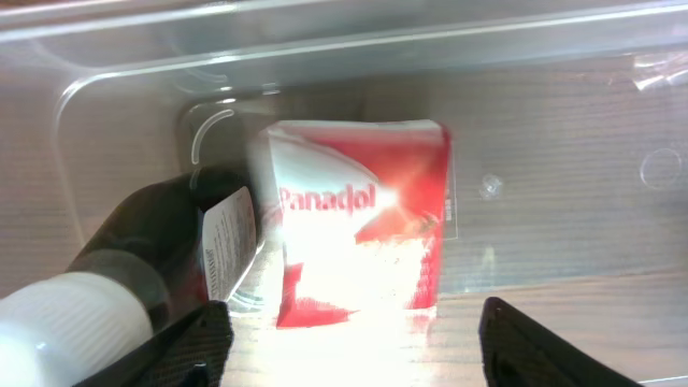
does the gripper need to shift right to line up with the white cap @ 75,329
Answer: nope
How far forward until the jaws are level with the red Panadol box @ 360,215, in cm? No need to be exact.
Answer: 4
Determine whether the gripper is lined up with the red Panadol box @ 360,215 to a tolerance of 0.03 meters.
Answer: yep
